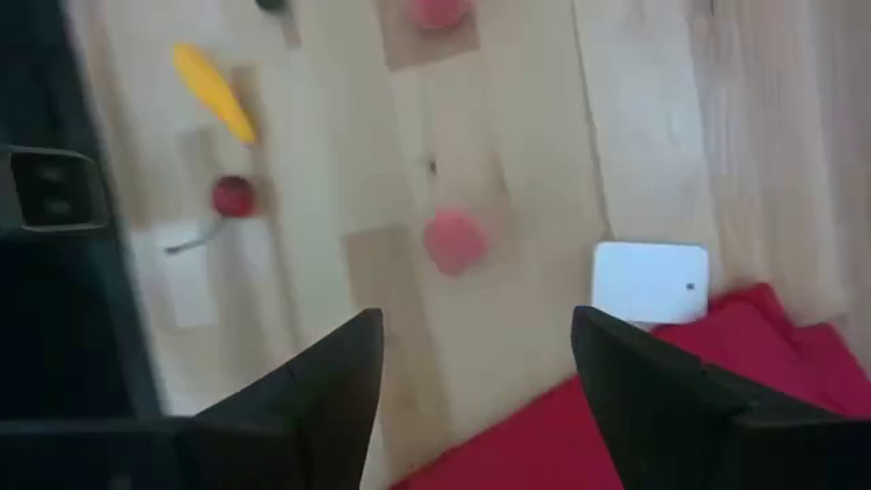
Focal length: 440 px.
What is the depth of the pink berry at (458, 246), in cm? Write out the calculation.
Actual span: about 3.2 cm
Edge pixels: (436, 212), (471, 266)
Span in the image = sqrt((471 - 436)^2 + (266 - 212)^2) = 64 px
Distance = focal length * actual span / span in the image = 440 * 3.2 / 64 = 22.0 cm
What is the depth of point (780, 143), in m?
0.183
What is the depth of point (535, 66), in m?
0.202
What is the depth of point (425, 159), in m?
0.218
